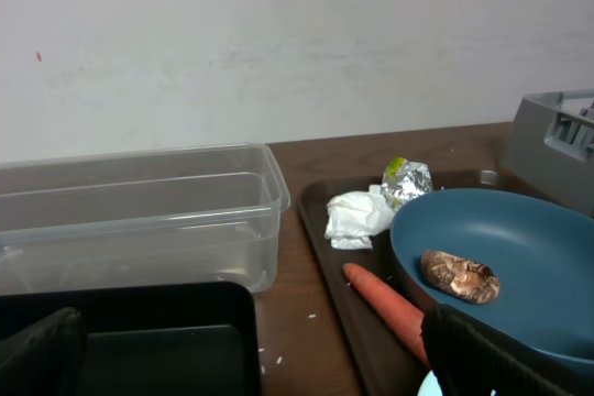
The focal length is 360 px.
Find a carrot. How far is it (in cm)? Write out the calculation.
Location: (398, 312)
Edge pixels: (383, 318), (404, 299)
Span in pixels = √((404 - 383)² + (318 - 299)²) = 28 px
Physical span ≈ 2.3 cm
Depth = focal length × physical span / span in pixels = 360 × 2.3 / 28 = 29.6 cm
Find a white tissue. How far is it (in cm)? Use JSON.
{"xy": [361, 215], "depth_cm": 39.8}
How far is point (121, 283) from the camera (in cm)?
29.8
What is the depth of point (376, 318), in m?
0.30
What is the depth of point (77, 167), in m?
0.37
